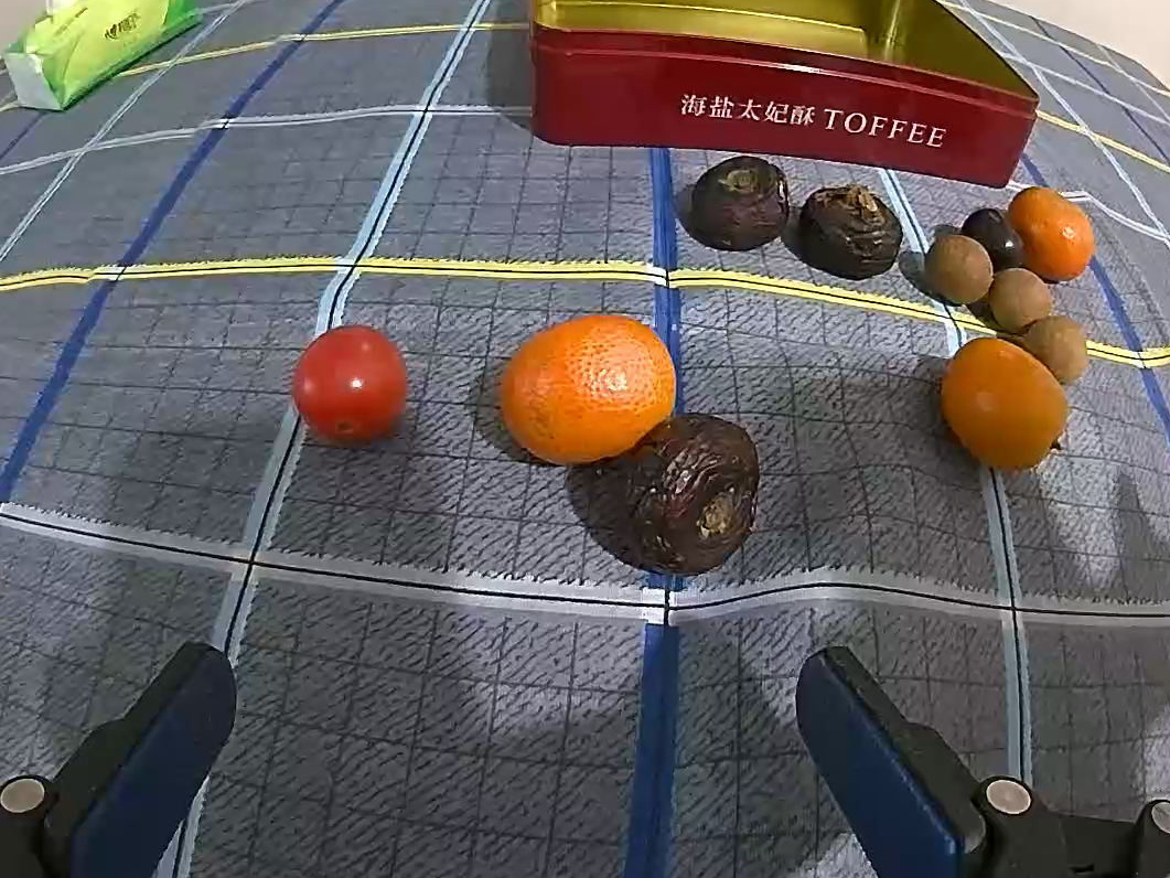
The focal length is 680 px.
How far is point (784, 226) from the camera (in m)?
0.22
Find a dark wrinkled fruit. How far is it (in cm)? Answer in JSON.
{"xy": [741, 196], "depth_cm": 20.4}
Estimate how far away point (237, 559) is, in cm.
16.4
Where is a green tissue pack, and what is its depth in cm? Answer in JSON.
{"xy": [110, 8], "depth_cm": 33.0}
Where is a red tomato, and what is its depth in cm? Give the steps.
Position in the image: (349, 381)
Edge pixels: (349, 325), (349, 442)
Span in pixels = 442 − 325 = 117 px
Physical span ≈ 3.0 cm
Distance = focal length × physical span / span in pixels = 680 × 3.0 / 117 = 17.4 cm
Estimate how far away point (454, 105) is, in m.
0.28
